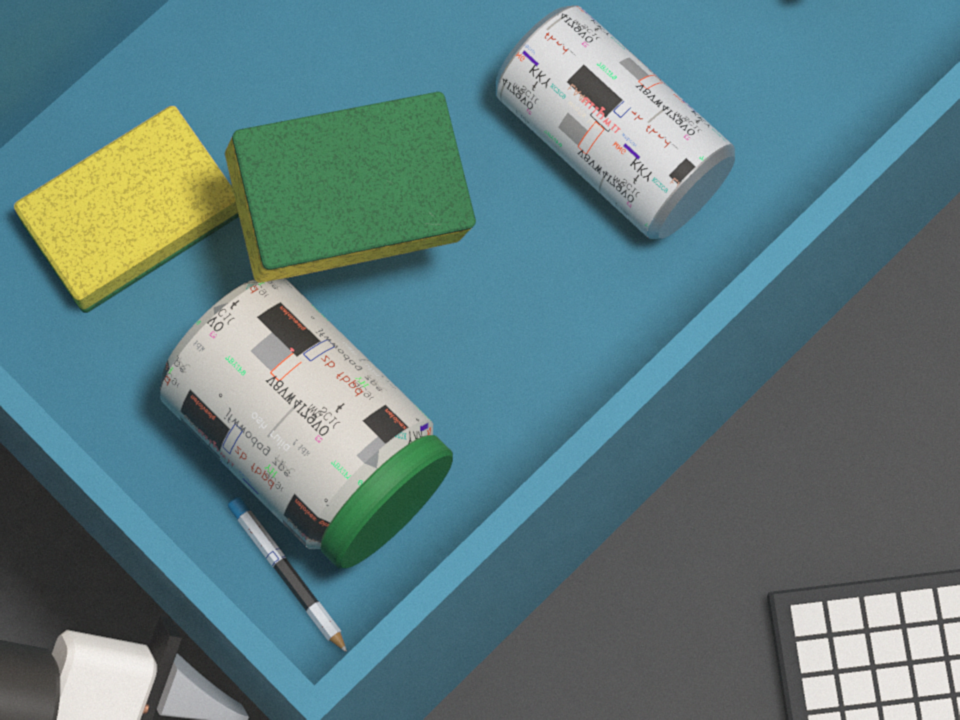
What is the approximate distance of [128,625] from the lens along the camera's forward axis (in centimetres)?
134.6

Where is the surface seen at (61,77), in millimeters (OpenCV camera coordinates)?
(-228, -154, 1416)

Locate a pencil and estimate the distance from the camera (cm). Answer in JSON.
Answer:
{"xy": [286, 572], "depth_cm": 134.3}

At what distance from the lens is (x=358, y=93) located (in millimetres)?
1430

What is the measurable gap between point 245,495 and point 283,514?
0.07m

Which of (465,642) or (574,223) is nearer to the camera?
(465,642)

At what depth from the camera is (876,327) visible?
1390mm

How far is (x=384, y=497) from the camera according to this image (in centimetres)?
127.4

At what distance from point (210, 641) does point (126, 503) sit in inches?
4.81

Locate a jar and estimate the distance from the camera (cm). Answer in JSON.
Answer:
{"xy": [305, 421], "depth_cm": 128.2}

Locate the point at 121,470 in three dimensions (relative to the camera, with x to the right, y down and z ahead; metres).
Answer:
(-0.189, 0.058, 1.368)

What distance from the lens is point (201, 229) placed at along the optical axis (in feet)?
4.56

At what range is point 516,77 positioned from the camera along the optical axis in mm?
1374

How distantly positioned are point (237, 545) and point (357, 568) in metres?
0.06

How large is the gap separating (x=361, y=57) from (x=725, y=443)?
0.969 ft

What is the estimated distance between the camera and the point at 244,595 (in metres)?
1.35

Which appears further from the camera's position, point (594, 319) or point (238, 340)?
point (594, 319)

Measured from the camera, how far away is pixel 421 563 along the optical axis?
135.1 cm
